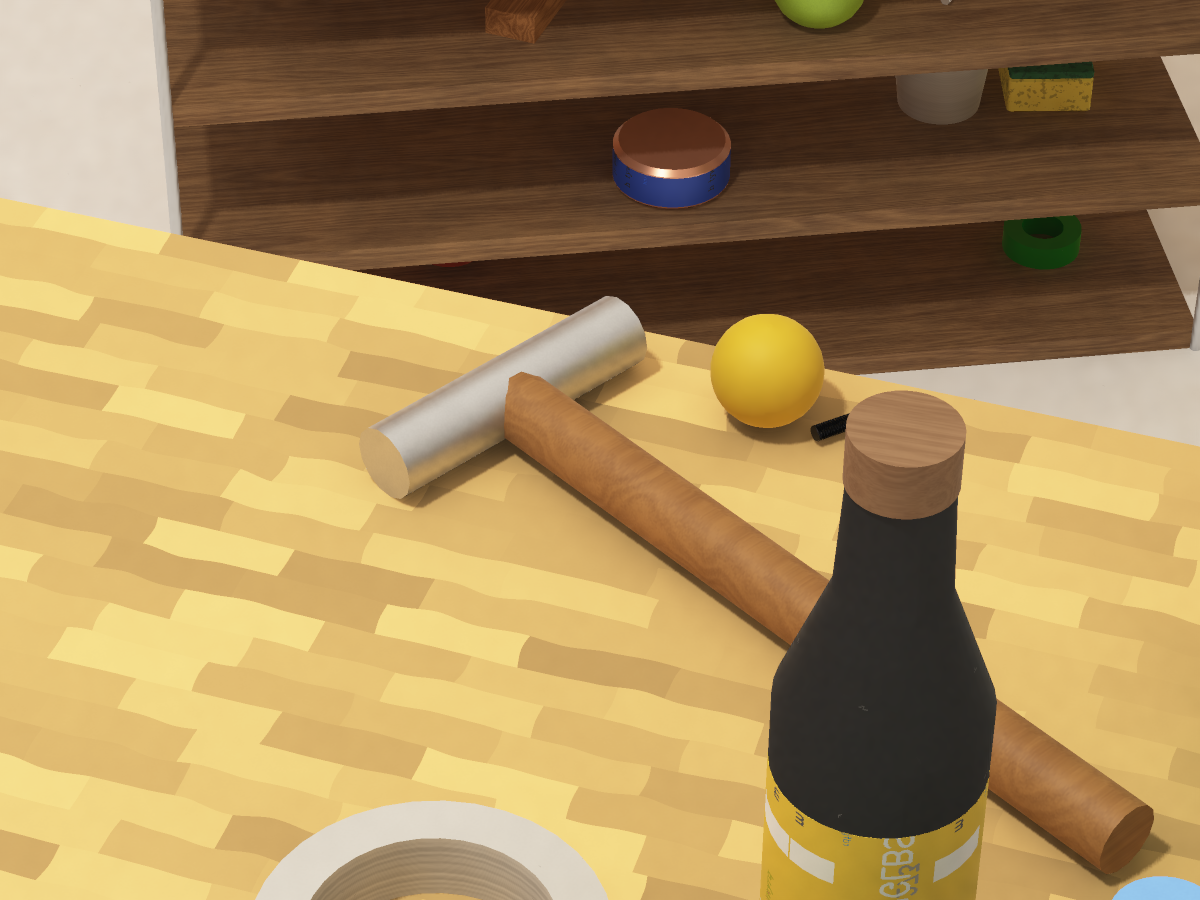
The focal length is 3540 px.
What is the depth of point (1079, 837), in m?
1.073
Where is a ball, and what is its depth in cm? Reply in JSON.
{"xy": [767, 370], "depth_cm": 121.7}
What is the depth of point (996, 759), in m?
1.091
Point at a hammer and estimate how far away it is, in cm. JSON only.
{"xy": [700, 535], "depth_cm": 116.6}
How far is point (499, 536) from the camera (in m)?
1.199
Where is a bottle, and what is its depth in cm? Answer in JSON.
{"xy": [884, 684], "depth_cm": 91.2}
